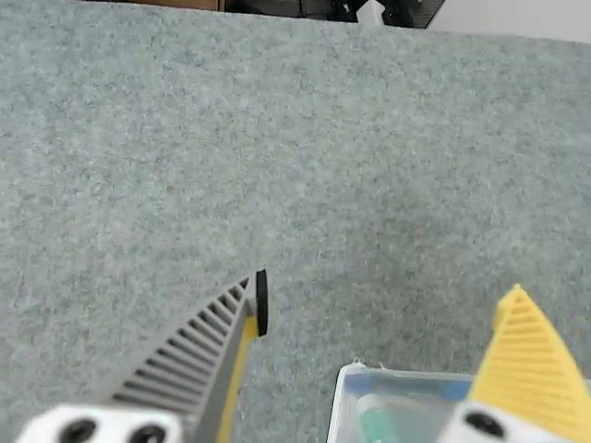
Which object has the greater depth, pixel 211,365 or pixel 50,192?
1: pixel 211,365
2: pixel 50,192
2

From this vantage point, how far off is pixel 532,77?
1: 47.1cm
2: 26.3cm
1

quick q: pixel 193,113 under 30cm from the cam?
1: Yes
2: No
2

More than 20cm between the camera and pixel 33,179?
1: No
2: Yes
2

From the camera, how far is pixel 145,299?
1: 30.9cm
2: 66.5cm
3: 142.9cm
4: 14.4cm
1

Compute the depth of pixel 278,385 in camera coordinates.
1: 16.8cm
2: 9.3cm
3: 5.1cm
4: 30.4cm
4

how far is it pixel 33,179 to pixel 145,299
1: 27.8cm
2: 13.0cm
3: 59.5cm
2

